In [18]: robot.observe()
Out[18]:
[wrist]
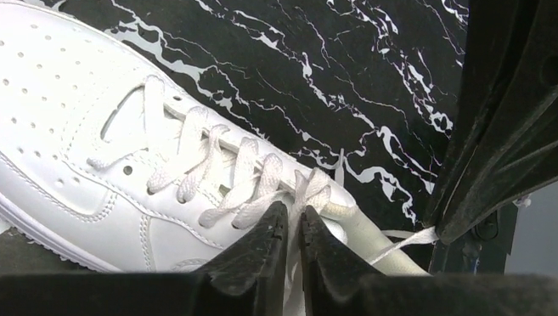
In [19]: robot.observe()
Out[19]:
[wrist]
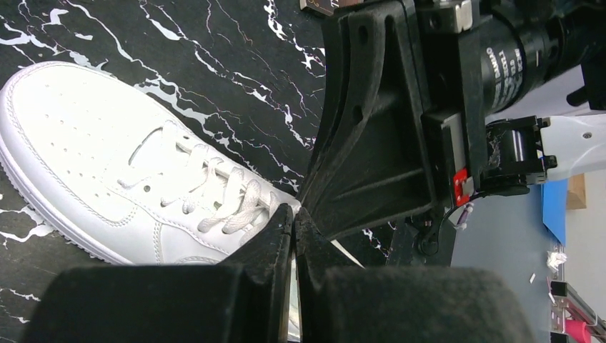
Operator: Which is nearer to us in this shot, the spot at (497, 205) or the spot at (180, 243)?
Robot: The spot at (180, 243)
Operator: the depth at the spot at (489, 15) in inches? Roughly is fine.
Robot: 5 in
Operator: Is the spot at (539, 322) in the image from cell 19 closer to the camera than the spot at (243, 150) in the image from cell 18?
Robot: No
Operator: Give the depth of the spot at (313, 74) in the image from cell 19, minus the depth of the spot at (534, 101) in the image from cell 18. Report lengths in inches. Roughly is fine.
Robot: 10 in
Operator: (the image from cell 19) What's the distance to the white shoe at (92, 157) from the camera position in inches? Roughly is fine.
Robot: 7 in
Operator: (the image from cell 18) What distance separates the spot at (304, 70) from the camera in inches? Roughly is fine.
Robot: 12 in
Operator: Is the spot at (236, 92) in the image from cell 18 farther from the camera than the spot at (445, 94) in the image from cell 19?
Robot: Yes
